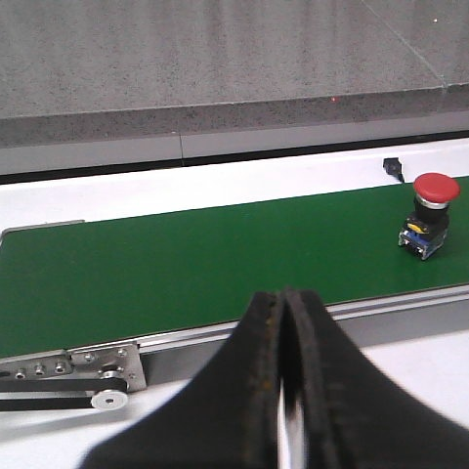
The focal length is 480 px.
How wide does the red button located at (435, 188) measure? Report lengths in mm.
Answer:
36 mm
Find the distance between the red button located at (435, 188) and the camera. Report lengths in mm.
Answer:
405 mm
